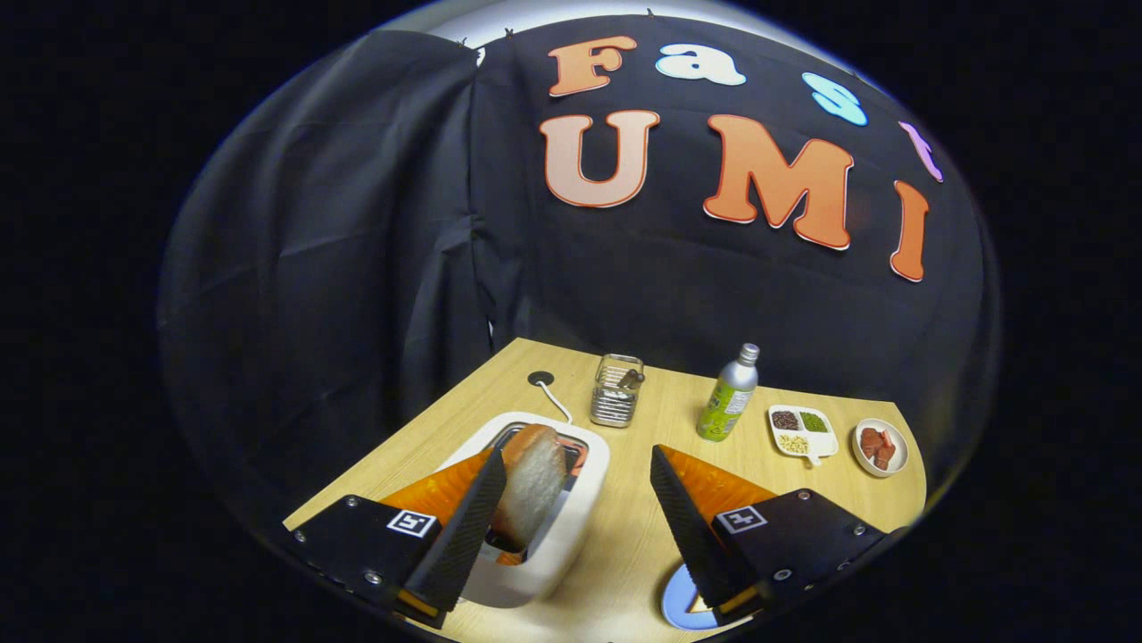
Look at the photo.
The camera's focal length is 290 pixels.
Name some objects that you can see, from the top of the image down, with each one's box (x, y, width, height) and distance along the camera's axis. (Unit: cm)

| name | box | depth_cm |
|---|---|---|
| orange letter | [540, 111, 119, 96] | 67.4 |
| green bottle | [697, 343, 62, 99] | 38.2 |
| metal wire basket | [590, 354, 54, 74] | 46.3 |
| bread loaf | [492, 424, 75, 127] | 16.1 |

